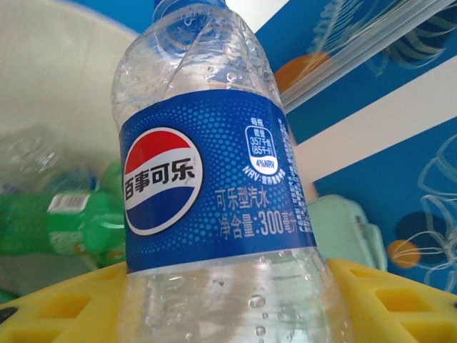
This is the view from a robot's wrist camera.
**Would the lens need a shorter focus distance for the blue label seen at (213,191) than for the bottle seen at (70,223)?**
yes

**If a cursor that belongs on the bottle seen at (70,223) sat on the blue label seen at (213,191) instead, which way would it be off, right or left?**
right

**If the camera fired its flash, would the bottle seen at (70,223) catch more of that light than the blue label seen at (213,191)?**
no

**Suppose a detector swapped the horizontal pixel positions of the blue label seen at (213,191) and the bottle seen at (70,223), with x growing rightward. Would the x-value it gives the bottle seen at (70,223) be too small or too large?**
too large

